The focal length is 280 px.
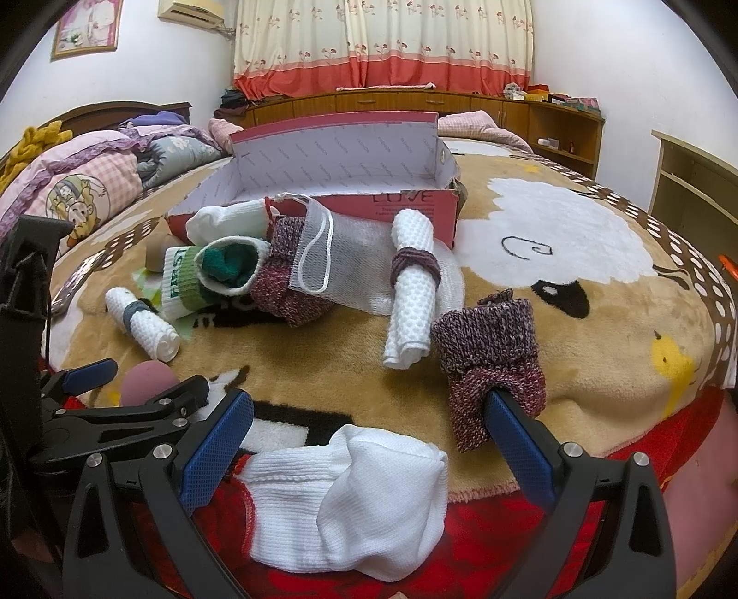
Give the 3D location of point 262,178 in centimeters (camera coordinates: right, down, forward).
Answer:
(-15.1, -18.5, 34.7)

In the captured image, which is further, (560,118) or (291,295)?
(560,118)

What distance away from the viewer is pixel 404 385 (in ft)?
0.482

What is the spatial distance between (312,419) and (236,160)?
361 millimetres

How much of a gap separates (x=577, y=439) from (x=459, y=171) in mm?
220

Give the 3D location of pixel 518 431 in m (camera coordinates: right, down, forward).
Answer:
(0.049, 0.040, 0.078)

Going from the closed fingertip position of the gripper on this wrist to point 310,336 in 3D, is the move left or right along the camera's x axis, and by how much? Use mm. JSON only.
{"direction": "left", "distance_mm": 37}

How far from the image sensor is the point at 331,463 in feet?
0.330

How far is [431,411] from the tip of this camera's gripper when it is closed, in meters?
0.034

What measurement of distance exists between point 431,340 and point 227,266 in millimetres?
131

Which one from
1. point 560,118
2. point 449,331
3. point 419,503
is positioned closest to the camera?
point 419,503

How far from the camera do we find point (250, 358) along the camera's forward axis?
16.5 centimetres

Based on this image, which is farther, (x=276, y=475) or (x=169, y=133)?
(x=169, y=133)

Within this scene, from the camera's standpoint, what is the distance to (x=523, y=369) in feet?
0.352

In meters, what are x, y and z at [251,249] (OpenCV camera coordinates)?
(-0.075, -0.038, 0.166)

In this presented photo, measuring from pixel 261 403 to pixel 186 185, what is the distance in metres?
0.877

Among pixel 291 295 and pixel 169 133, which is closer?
pixel 291 295

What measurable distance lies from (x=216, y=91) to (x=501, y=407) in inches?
120.42

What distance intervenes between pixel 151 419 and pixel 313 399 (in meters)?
0.086

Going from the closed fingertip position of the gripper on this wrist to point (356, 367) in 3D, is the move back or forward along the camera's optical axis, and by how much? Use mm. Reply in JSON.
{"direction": "forward", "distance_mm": 26}

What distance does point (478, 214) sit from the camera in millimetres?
262

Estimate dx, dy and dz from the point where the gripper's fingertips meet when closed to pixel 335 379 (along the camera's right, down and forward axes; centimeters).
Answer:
(-2.0, 0.2, 2.3)

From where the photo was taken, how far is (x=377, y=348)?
16.0cm

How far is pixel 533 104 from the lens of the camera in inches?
57.12

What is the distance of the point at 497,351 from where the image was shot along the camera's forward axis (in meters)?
0.114

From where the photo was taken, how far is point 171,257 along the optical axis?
0.184 metres

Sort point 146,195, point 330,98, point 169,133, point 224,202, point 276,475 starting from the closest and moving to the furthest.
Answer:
point 276,475, point 224,202, point 146,195, point 169,133, point 330,98
